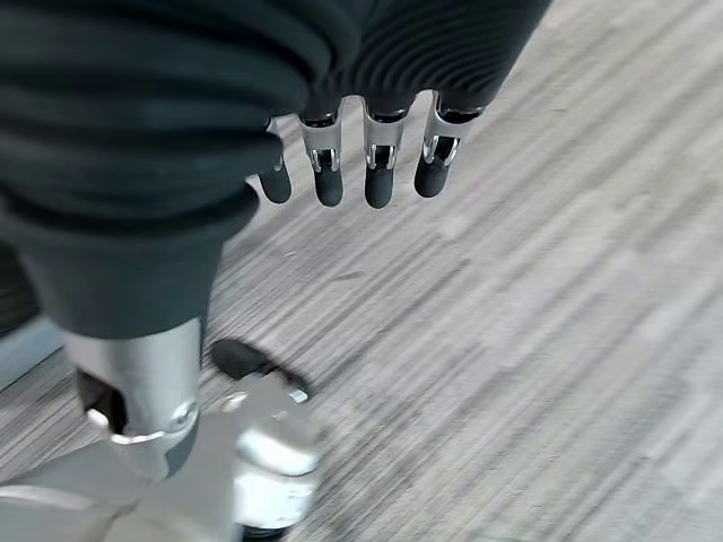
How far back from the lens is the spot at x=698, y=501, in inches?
approx. 20.4 in
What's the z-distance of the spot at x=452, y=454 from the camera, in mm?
approx. 548 mm
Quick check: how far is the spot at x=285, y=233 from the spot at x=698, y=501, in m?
approx. 0.761 m
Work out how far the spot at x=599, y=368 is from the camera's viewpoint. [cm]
approx. 56.4 cm
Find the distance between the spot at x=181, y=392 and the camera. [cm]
approx. 7.9 cm
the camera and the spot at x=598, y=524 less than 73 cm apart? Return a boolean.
true
